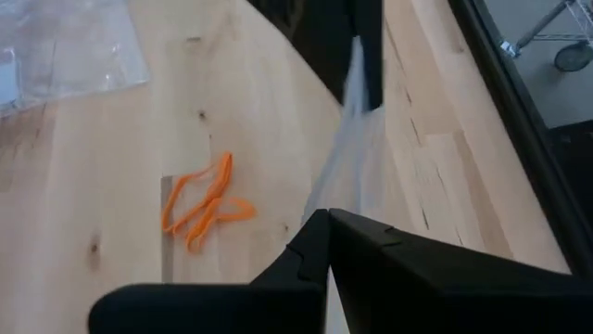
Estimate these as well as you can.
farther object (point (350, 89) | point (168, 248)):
point (168, 248)
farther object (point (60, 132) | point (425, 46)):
point (425, 46)
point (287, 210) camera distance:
265 millimeters
